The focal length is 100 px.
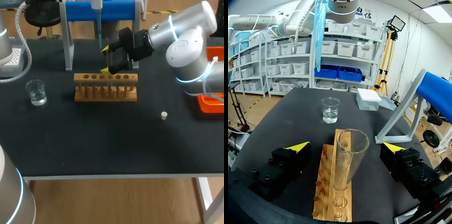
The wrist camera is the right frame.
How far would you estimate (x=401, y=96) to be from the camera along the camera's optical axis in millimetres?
2363

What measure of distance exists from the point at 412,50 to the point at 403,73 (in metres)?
0.722

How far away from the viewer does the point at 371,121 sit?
40.8 centimetres

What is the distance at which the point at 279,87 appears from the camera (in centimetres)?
190.3

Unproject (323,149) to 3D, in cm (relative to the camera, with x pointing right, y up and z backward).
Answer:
(-4.8, -10.7, -26.1)

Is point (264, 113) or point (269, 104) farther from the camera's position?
point (269, 104)

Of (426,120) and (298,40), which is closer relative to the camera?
(298,40)

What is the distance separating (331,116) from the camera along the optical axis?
0.356 meters

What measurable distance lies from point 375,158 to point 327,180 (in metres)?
0.154

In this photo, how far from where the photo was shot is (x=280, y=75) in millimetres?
1695

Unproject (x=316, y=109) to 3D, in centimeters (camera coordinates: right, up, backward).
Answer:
(-11.0, 1.4, -45.0)

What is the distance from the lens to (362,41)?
156.7 centimetres

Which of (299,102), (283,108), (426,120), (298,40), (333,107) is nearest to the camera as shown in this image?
(333,107)

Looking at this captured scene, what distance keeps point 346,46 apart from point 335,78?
594 millimetres

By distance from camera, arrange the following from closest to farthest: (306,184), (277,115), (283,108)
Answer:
(306,184)
(277,115)
(283,108)

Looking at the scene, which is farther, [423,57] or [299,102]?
[423,57]

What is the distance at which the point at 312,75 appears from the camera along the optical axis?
168.8 cm

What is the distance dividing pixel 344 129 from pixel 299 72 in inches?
70.03

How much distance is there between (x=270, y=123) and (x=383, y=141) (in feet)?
1.444

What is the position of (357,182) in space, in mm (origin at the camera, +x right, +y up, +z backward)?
(41, -177, -198)

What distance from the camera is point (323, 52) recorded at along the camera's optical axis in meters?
1.428

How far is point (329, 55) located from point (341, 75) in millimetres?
408

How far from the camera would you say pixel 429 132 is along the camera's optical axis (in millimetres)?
923
